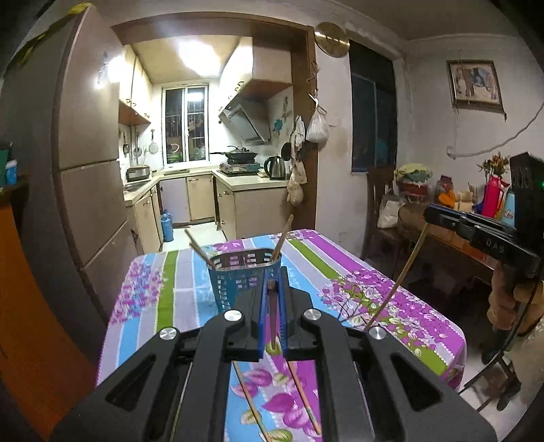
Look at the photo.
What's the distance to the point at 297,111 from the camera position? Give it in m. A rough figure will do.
1.5 metres
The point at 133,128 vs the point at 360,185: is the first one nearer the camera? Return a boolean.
false
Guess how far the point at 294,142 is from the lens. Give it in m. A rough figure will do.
1.5 metres
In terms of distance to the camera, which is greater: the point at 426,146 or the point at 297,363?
the point at 426,146
